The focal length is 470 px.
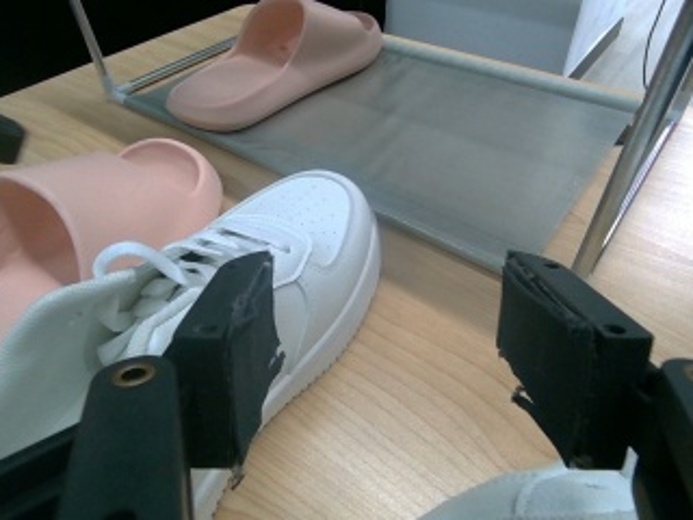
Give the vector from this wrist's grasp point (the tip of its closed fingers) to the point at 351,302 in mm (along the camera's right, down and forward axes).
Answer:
(-6, 16, 136)

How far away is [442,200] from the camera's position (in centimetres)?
34.7

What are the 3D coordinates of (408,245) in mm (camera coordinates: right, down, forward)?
(42, -9, 319)

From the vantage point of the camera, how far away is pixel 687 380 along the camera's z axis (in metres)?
0.063

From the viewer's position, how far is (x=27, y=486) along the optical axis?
0.207 feet

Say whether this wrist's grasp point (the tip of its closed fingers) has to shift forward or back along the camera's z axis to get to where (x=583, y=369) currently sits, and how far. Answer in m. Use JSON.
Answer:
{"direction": "back", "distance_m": 0.040}

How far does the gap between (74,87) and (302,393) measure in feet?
1.540

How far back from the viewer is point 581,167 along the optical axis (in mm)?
366

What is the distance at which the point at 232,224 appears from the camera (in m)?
0.242

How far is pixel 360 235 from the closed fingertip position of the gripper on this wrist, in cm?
14.7

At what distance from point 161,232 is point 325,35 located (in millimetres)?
276

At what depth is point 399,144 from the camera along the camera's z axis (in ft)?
1.318

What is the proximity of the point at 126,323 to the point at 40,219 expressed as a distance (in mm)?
143

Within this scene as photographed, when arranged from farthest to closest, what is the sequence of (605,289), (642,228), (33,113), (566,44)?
1. (566,44)
2. (33,113)
3. (642,228)
4. (605,289)

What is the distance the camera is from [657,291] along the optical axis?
281 mm

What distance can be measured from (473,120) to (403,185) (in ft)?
0.379

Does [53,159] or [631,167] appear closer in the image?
[631,167]

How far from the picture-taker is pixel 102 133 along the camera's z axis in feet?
1.464

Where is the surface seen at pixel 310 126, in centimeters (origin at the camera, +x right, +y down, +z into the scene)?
(-3.3, -12.2, 43.0)

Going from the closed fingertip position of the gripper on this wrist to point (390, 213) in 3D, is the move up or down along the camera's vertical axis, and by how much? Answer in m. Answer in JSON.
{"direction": "up", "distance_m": 0.039}

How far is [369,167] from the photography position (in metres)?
0.380

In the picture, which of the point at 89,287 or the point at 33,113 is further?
the point at 33,113

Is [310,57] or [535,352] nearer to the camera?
[535,352]

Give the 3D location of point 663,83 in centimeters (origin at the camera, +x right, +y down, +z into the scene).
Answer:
(12.1, -6.7, 17.7)

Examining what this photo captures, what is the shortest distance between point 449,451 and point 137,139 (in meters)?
0.380

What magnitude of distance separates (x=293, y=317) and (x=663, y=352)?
7.89 inches

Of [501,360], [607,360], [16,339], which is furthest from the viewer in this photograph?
[501,360]
